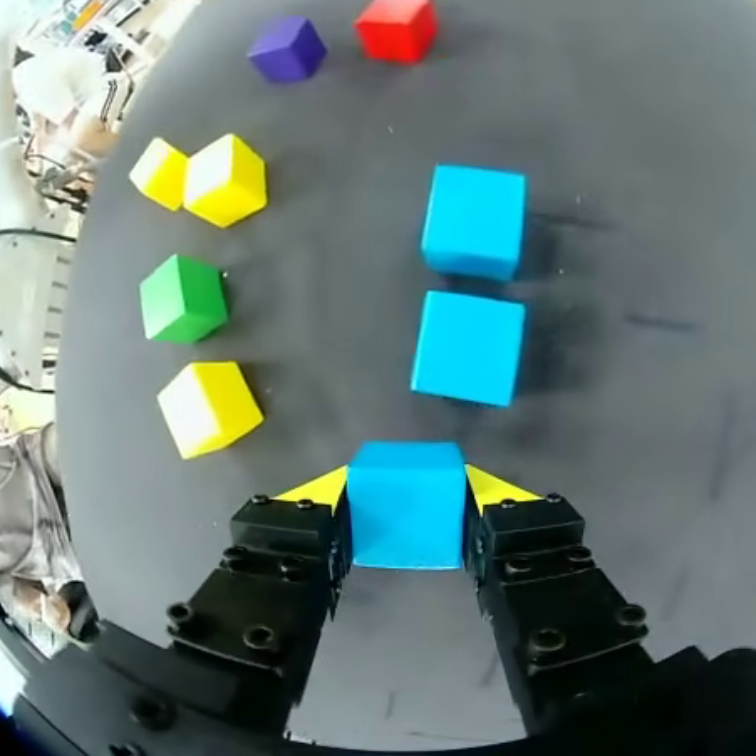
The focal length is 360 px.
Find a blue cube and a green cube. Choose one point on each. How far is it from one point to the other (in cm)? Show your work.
Blue cube: pixel (473, 227), depth ~ 10.2 cm
Green cube: pixel (183, 304), depth ~ 12.1 cm
Gap in the image plane ~ 11.4 cm
Depth gap = 12.1 - 10.2 = 1.9 cm
Straight-line distance = sqrt(gap in the image plane**2 + depth gap**2) = sqrt(11.4**2 + 1.9**2) = 11.6 cm
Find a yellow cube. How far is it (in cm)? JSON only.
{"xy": [210, 408], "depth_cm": 11.4}
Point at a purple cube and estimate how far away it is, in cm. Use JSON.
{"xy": [287, 52], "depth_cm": 13.1}
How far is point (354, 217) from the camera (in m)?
0.141
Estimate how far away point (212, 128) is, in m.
0.168
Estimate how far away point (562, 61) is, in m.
0.129
